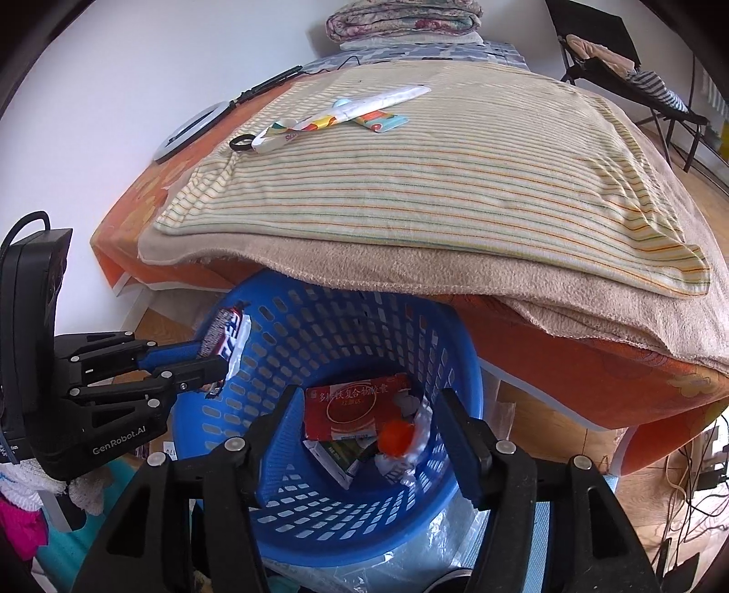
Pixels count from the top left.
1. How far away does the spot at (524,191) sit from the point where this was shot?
15.4 centimeters
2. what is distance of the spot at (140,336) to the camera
63.9 centimeters
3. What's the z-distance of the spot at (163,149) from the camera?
45.8 centimeters
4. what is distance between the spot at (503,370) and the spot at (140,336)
90.7 centimeters
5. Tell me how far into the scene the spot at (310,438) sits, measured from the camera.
34.9 centimeters
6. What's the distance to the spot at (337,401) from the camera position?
37.3 centimeters
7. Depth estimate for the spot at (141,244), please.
25.5 centimeters
